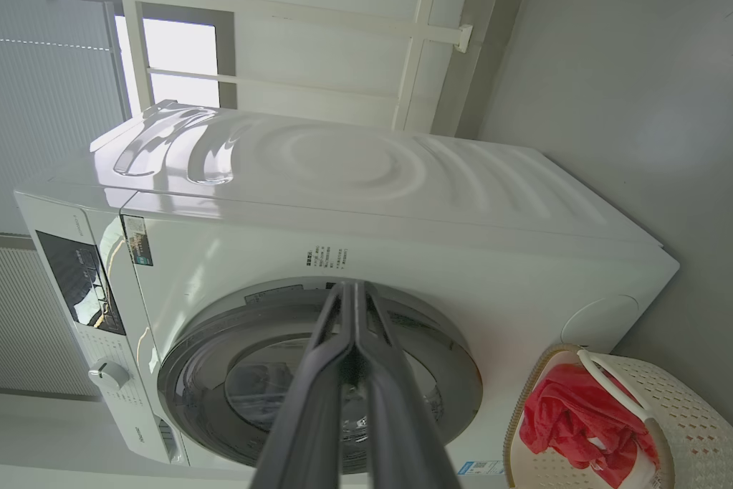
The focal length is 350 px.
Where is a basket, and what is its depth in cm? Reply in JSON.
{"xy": [698, 442], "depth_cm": 33.7}
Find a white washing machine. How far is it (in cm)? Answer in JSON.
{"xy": [220, 209], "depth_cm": 41.8}
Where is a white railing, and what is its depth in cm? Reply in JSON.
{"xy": [408, 26], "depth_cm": 108.0}
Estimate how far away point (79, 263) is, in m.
0.432
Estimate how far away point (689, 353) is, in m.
0.435
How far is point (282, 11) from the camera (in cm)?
104.3
